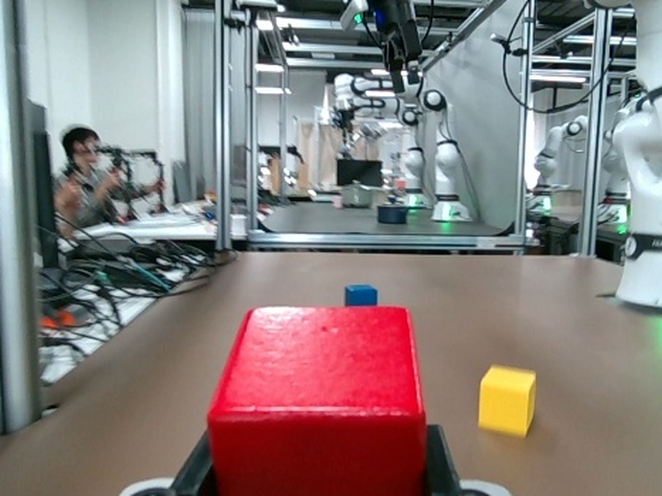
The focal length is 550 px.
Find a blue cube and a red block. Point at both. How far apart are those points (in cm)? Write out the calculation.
Blue cube: pixel (359, 295), depth ≈ 99.1 cm
Red block: pixel (318, 421), depth ≈ 11.9 cm
Difference across the image ≈ 5.5 cm
Depth difference = 99.1 - 11.9 = 87.2 cm
Total distance = sqrt(difference across the image^2 + depth difference^2) = sqrt(5.5^2 + 87.2^2) = 87.4 cm
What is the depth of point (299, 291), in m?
1.20
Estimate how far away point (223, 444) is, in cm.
12.2
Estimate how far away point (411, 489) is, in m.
0.13
